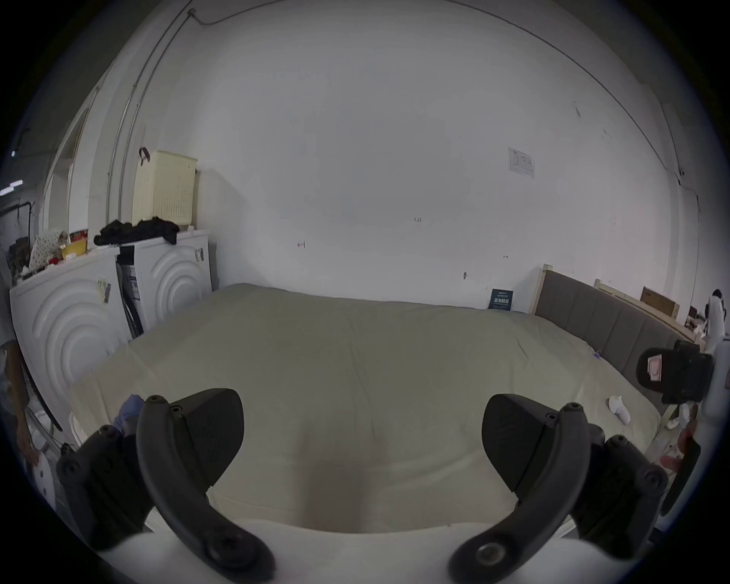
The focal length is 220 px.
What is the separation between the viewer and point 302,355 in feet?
2.012

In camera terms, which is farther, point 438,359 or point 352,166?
point 352,166

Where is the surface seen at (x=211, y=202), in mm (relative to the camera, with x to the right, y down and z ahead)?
(-1030, -605, 1119)

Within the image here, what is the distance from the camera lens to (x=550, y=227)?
1.066m

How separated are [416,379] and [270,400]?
0.386m

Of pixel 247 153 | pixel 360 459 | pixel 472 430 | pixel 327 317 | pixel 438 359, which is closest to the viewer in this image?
pixel 360 459

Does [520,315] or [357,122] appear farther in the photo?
[520,315]

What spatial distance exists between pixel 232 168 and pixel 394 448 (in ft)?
5.189

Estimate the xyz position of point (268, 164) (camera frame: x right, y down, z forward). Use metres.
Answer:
(-0.572, -0.765, 1.050)

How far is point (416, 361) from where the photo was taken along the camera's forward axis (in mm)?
647

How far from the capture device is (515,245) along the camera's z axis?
1.129m

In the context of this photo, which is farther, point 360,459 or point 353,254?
point 353,254

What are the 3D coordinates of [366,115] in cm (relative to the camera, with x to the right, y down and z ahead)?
(0.4, -100.6, 95.3)

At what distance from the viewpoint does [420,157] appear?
1020 mm

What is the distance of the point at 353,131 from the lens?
989 millimetres

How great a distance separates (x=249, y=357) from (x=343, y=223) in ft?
2.788

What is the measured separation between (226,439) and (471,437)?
0.495 m

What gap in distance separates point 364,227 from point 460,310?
27.56 inches

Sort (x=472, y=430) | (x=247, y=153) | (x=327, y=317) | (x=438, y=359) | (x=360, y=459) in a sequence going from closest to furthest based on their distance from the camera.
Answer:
1. (x=360, y=459)
2. (x=472, y=430)
3. (x=438, y=359)
4. (x=327, y=317)
5. (x=247, y=153)

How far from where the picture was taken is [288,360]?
58.2 centimetres

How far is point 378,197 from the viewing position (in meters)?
1.098

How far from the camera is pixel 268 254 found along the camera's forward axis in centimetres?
120.9

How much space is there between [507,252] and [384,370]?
110.2 centimetres
